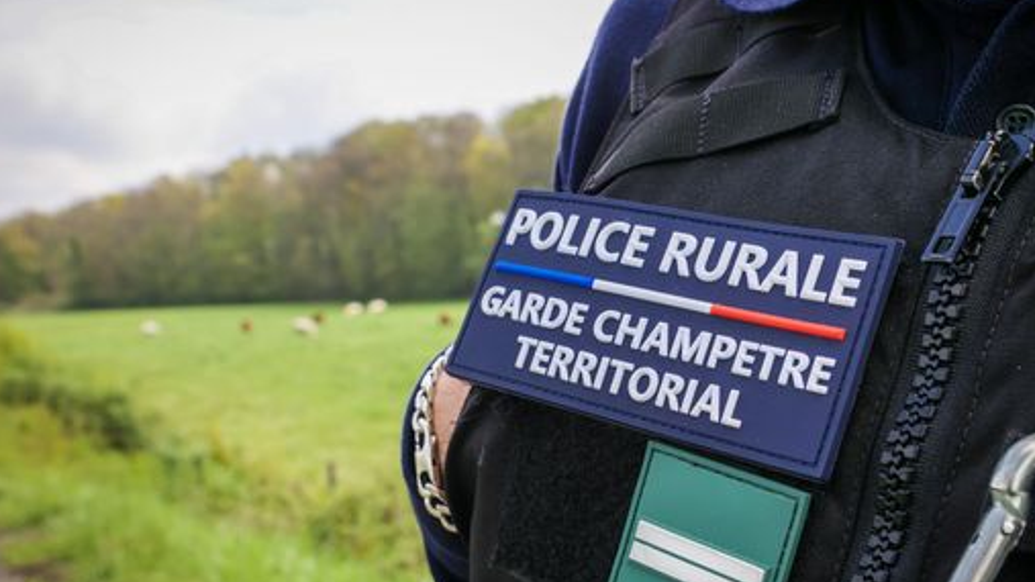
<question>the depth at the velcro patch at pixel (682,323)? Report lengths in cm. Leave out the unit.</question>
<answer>43.6</answer>
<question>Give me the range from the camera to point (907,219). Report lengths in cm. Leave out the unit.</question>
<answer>40.9</answer>
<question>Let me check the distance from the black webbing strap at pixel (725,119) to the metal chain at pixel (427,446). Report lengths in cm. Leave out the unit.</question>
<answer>15.9</answer>
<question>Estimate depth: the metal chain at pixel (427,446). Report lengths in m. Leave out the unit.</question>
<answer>0.521</answer>
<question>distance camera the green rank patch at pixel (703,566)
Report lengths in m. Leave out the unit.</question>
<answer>0.413</answer>
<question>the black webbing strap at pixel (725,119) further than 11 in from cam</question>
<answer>Yes</answer>
